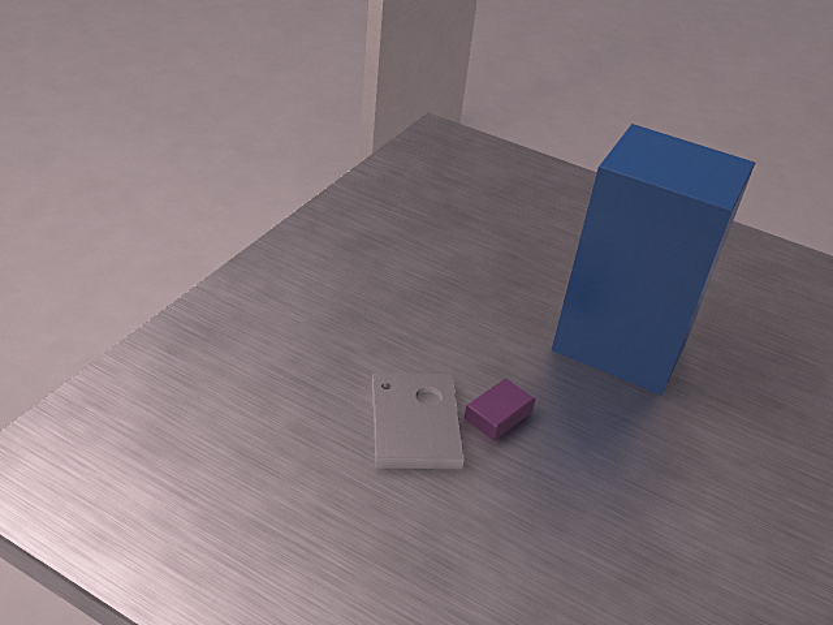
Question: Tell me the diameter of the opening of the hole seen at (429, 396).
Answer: 2.1 centimetres

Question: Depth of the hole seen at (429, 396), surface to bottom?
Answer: 0.6 centimetres

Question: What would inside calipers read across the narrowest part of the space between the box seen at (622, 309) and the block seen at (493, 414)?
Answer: 7.3 centimetres

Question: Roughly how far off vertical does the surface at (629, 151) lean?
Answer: 90 degrees

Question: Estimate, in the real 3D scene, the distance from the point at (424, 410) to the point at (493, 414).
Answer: 5.4 centimetres

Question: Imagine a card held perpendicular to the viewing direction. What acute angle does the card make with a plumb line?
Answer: 40 degrees

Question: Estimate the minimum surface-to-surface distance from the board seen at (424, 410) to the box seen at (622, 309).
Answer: 10.3 centimetres

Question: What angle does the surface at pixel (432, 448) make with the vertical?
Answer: 90 degrees

